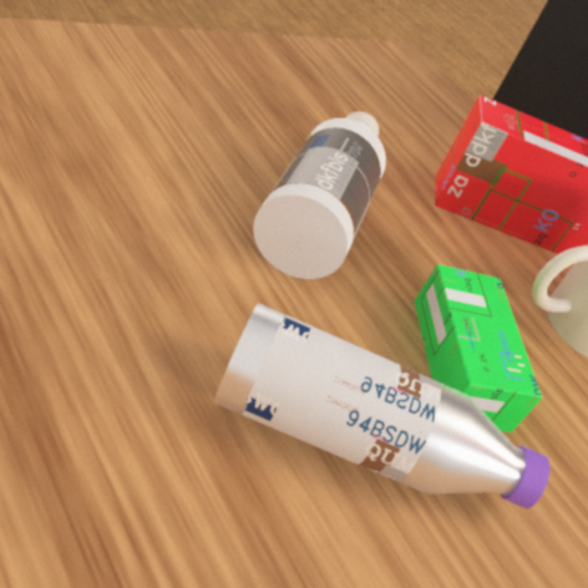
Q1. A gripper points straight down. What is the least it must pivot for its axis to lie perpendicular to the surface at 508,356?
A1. Approximately 0 deg.

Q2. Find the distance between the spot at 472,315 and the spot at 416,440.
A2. Approximately 12 centimeters.

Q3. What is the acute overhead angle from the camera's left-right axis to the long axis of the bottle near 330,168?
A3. Approximately 72 deg.

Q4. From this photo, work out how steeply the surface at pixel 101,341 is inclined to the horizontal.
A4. Approximately 0 deg.

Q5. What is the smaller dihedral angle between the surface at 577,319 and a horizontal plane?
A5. Approximately 88 deg.

